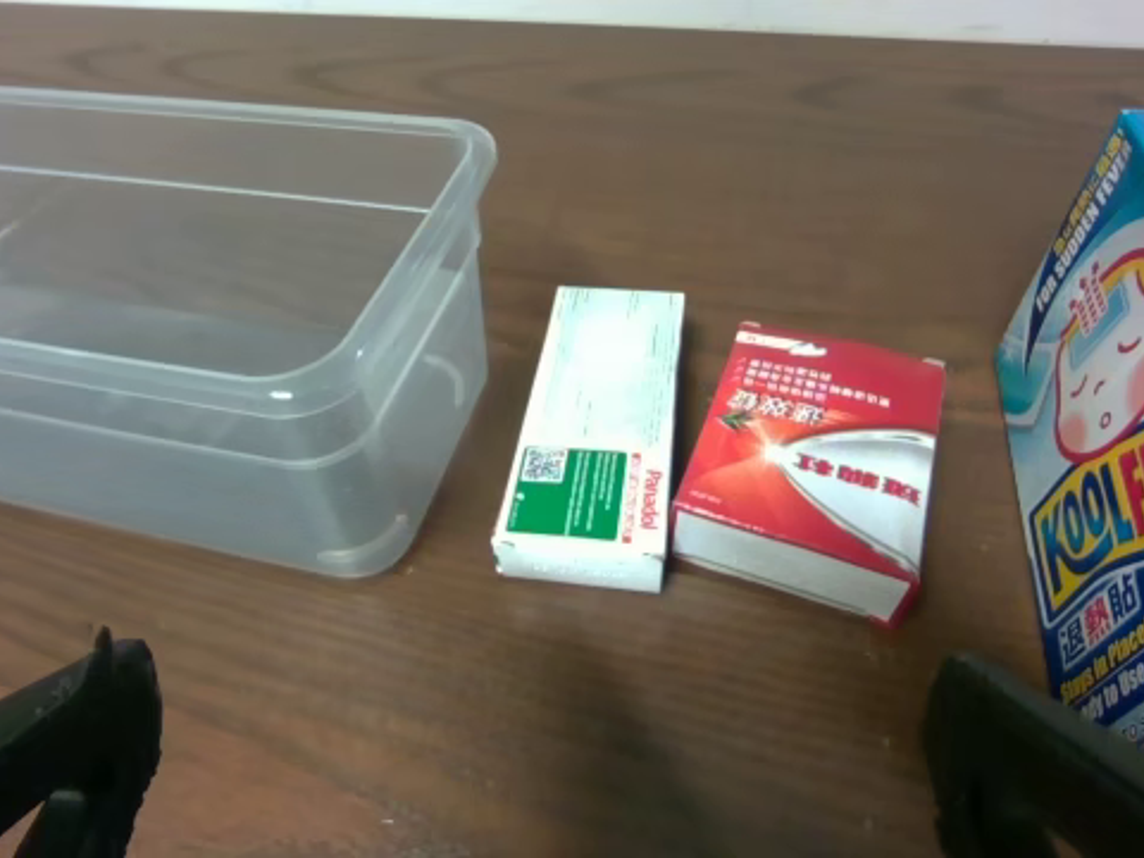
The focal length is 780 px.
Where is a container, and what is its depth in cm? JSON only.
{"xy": [134, 296], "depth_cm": 36.3}
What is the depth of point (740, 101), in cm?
45.9
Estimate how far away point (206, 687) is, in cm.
23.1
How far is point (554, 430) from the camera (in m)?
0.26
